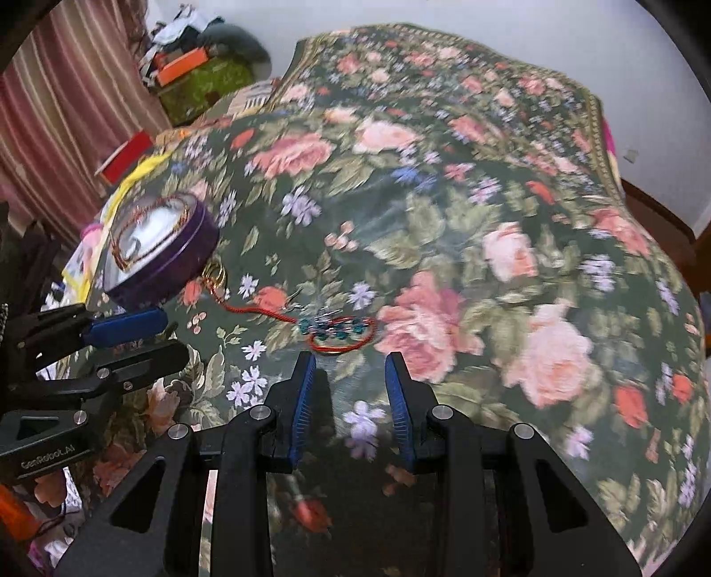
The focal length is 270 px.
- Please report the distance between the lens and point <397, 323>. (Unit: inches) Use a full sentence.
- The distance between the lens and point <397, 323> is 5.7in.
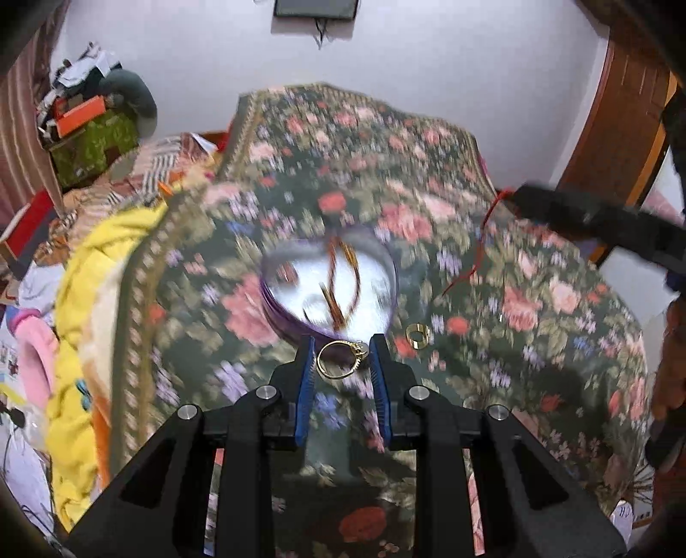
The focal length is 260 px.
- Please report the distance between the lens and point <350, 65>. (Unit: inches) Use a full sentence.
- The distance between the lens and point <350, 65> is 42.0in.
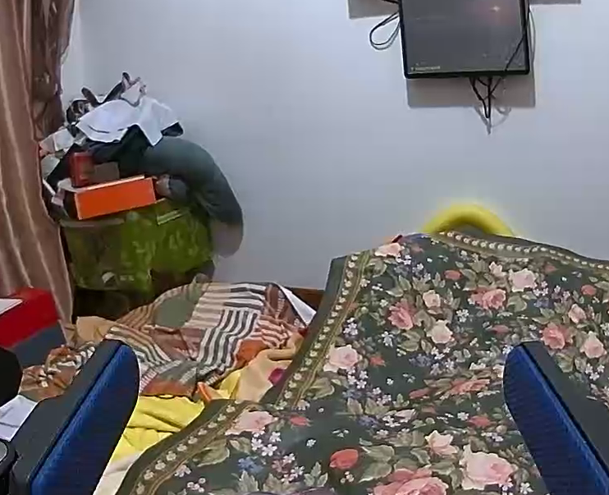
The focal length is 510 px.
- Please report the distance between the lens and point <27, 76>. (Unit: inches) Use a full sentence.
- The distance between the lens and point <27, 76> is 70.4in.
